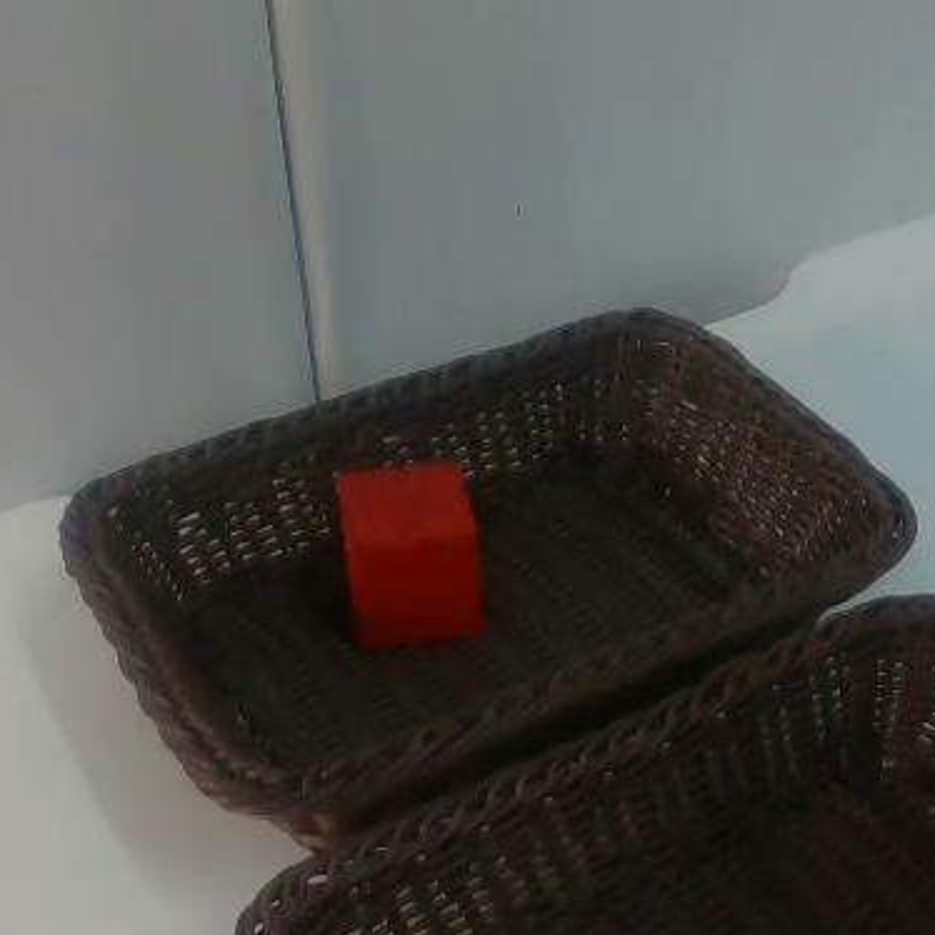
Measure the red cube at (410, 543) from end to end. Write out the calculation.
Actual size ≈ 6.6 cm
Edges: (403, 469), (420, 638)
Size in the image = sqrt((420 - 403)^2 + (638 - 469)^2) = 170 px
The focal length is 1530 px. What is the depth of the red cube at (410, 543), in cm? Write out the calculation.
Distance = focal length * actual size / size in the image = 1530 * 6.6 / 170 = 59.4 cm
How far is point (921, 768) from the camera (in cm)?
56.2
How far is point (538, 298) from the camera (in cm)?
76.4
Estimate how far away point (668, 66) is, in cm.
71.6
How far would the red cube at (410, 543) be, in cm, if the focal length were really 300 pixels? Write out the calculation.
Distance = focal length * actual size / size in the image = 300 * 6.6 / 170 = 11.6 cm
